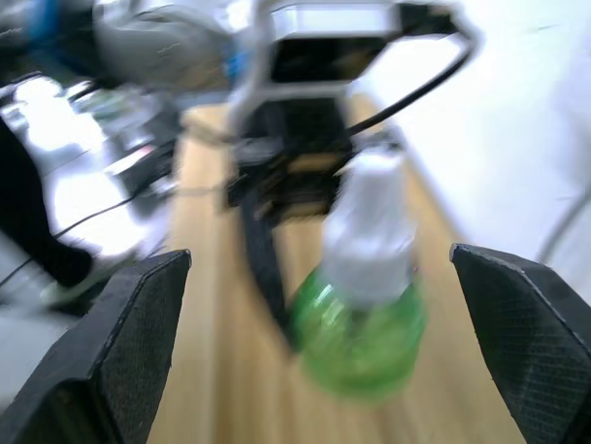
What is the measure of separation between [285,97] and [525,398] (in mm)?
140

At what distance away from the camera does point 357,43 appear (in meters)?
0.132

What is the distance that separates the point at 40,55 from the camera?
235mm

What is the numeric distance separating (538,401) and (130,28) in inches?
9.93

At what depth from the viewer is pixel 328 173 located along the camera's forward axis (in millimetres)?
187

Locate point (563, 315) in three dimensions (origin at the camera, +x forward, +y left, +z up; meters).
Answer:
(0.065, -0.046, -0.016)

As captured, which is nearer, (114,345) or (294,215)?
(114,345)

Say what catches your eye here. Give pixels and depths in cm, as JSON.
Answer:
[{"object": "bottle", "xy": [363, 309], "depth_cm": 12.0}]

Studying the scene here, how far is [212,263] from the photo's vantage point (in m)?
0.367

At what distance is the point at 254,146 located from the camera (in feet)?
0.570

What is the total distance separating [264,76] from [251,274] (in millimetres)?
78

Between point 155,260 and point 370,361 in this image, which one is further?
point 370,361

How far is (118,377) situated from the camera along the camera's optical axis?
62mm

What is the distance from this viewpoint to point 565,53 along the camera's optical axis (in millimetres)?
265

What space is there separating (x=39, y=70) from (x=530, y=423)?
0.311m

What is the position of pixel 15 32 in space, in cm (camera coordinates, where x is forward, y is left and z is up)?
(22.8, 17.4, 11.7)

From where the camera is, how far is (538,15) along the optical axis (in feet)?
0.936
